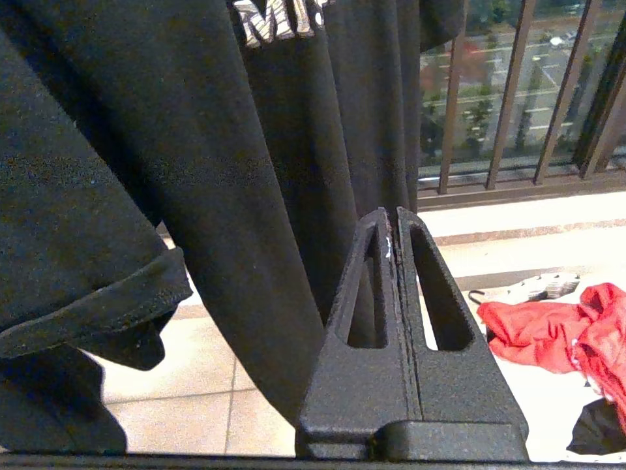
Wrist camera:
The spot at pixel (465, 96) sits 95.9 centimeters from the camera.
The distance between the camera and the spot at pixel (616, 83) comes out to 88.7 centimeters.
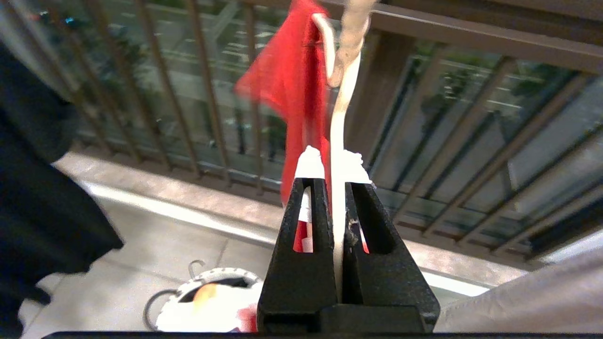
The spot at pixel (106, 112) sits 101.8 centimeters from the camera.
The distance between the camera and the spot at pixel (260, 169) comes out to 112.8 centimeters.
